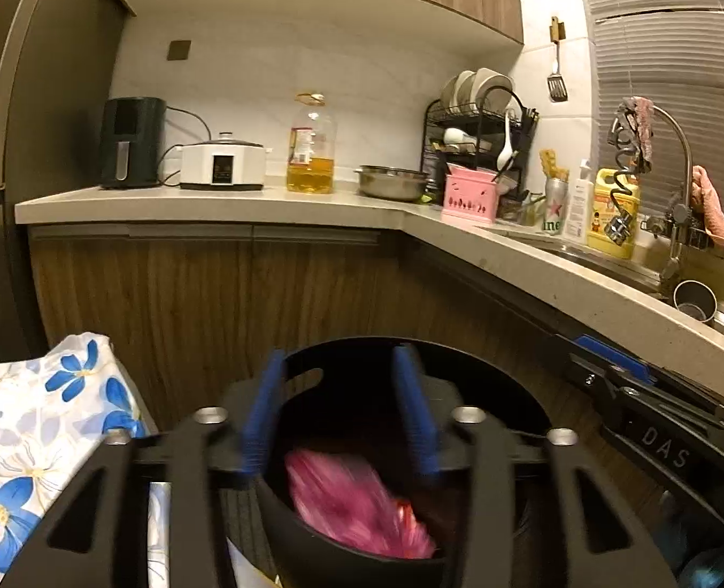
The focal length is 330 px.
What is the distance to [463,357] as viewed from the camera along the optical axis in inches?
11.60

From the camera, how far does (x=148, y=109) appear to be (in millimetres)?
736

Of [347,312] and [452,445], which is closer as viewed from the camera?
[452,445]

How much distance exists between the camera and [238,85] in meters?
0.96

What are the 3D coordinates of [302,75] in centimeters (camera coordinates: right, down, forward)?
(-21.5, -83.2, 102.5)

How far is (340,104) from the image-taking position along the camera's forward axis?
3.653ft

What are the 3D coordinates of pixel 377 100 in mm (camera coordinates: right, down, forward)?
(75, -779, 1151)

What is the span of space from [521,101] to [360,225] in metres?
0.89

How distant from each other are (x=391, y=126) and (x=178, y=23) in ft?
3.27

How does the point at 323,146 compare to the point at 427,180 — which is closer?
the point at 323,146

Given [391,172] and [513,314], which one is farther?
[391,172]

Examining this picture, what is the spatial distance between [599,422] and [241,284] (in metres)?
0.71

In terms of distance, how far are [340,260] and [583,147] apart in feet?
2.73

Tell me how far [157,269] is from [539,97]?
4.304 feet

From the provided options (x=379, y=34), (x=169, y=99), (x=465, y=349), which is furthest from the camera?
(x=379, y=34)

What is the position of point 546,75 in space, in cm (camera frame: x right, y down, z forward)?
(67.9, -75.9, 82.9)

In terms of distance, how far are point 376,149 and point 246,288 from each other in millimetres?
837

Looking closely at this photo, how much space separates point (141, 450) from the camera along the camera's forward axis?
66mm

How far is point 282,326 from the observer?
30.18 inches

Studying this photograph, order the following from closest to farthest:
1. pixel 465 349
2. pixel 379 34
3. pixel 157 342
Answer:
1. pixel 465 349
2. pixel 157 342
3. pixel 379 34

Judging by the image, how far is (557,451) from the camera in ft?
0.22

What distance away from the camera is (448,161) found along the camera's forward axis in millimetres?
1174

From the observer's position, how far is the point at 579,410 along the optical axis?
12.45 inches
